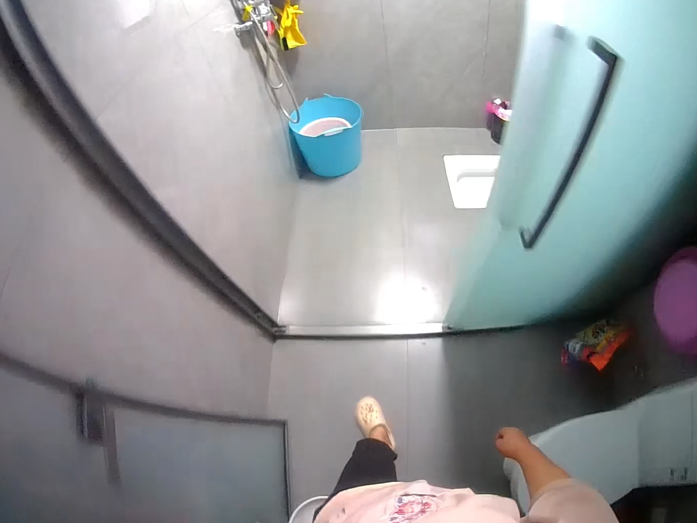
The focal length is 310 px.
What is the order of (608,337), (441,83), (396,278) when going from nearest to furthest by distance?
1. (608,337)
2. (396,278)
3. (441,83)

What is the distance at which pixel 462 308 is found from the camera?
1011 mm

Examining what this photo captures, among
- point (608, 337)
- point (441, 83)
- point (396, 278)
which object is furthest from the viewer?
point (441, 83)

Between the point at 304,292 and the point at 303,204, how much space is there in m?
0.524

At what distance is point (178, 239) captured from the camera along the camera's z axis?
0.699 metres

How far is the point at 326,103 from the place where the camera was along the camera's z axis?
1612 mm

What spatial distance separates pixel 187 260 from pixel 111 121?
40.8cm

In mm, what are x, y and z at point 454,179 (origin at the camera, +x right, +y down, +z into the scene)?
(612, -471, 1690)

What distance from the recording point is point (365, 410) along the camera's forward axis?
109.5 centimetres

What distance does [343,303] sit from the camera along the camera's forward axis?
54.38 inches

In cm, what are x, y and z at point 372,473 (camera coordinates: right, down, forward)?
(5.7, 52.5, 64.3)

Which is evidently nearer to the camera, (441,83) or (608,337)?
(608,337)

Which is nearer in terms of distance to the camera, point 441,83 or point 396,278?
point 396,278

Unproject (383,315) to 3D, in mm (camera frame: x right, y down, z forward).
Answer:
(154, 236, 1339)

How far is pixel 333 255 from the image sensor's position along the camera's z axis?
1.492 metres

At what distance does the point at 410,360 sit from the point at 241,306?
2.345 feet

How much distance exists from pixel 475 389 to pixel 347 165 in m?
1.357

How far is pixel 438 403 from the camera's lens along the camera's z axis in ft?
3.738

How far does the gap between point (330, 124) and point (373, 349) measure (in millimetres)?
1186

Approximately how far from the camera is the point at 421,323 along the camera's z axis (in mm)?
1311

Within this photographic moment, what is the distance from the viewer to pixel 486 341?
1224 mm

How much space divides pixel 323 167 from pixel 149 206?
125.2 cm
